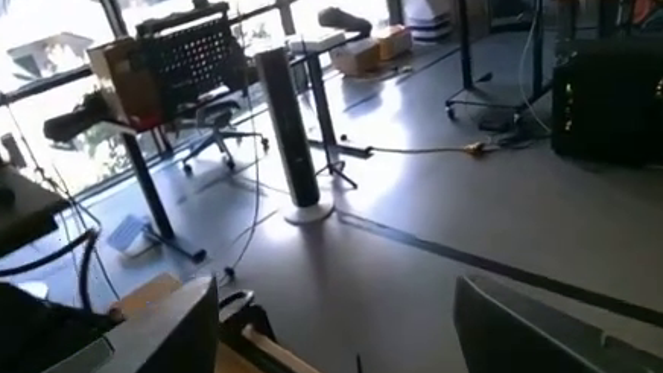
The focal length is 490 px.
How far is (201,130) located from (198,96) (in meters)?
1.46

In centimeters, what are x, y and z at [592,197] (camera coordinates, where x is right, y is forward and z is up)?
(125.7, 246.3, -5.4)

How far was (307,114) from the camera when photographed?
382.9 cm

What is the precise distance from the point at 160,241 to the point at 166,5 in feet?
6.76

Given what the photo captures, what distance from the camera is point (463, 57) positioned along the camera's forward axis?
3748mm

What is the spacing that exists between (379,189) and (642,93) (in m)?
1.38

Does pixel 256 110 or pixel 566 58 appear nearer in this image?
pixel 566 58

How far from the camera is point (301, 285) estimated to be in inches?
88.86

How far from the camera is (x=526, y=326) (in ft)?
0.26

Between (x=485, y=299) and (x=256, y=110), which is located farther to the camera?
(x=256, y=110)

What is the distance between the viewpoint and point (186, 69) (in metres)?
2.33

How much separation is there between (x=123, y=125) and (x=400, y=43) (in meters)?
3.68

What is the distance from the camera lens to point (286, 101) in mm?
2510

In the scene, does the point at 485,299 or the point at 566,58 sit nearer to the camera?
the point at 485,299

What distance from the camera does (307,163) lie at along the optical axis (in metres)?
2.69

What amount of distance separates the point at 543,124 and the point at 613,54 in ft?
2.31

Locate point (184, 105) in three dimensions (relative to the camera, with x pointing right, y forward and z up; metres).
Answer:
(-0.713, 2.371, 0.389)

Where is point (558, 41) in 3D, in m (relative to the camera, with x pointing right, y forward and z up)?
(1.321, 3.003, 0.841)

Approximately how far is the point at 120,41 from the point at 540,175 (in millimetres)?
2226

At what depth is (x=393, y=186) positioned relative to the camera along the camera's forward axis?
2945 millimetres

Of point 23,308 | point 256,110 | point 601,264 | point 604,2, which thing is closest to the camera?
point 23,308

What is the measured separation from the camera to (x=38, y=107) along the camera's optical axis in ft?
11.01

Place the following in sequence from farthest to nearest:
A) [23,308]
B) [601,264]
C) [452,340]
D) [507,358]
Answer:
[601,264] > [452,340] > [23,308] > [507,358]
